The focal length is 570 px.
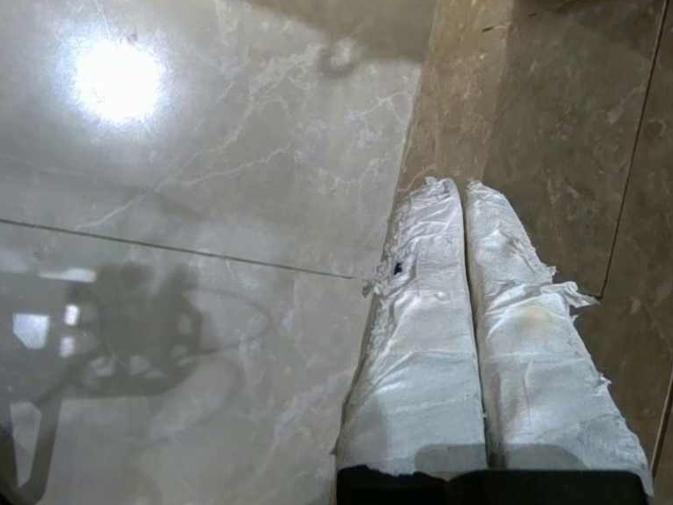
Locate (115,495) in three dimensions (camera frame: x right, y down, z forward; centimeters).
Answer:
(-27.5, 30.6, 77.1)

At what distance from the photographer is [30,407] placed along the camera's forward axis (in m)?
0.722

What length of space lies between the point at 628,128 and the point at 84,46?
59.3 centimetres

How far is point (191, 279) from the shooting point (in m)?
0.761

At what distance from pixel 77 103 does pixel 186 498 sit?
520mm

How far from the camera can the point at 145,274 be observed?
74.1cm

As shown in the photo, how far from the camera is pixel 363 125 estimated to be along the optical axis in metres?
0.808

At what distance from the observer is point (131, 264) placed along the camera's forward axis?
2.410 ft

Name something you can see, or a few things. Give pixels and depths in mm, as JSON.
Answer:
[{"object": "darker stone wall", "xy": [566, 116], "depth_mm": 531}]

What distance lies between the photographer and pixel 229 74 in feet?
2.426

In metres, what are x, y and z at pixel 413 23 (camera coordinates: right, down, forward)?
(0.111, -0.333, 0.814)

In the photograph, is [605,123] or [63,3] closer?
[605,123]

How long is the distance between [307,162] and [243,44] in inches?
6.68

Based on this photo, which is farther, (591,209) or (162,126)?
(162,126)

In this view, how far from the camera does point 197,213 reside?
0.750 metres

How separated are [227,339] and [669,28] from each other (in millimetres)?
622

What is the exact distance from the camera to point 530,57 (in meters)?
0.595
